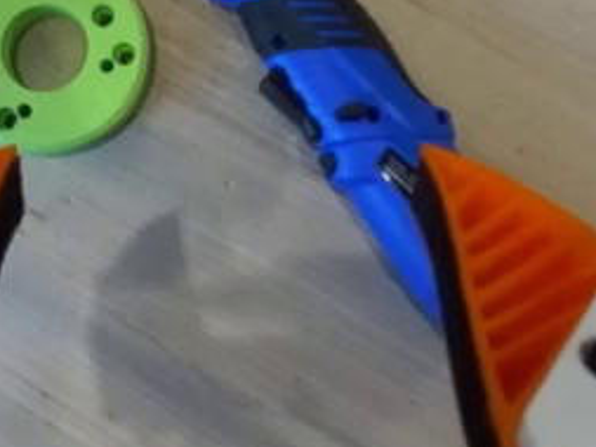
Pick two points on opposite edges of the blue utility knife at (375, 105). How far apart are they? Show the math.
Physical span: about 4.6 cm
Edges: (314, 149), (411, 81)
Span in the image = sqrt((411 - 314)^2 + (149 - 81)^2) = 118 px
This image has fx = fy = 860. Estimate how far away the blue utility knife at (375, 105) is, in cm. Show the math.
Distance = focal length * physical span / span in the image = 860 * 4.6 / 118 = 33.5 cm
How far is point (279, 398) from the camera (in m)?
0.359
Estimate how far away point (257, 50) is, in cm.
35.1
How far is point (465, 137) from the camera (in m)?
0.370
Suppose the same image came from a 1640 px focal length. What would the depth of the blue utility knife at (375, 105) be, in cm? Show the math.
Distance = focal length * physical span / span in the image = 1640 * 4.6 / 118 = 63.9 cm
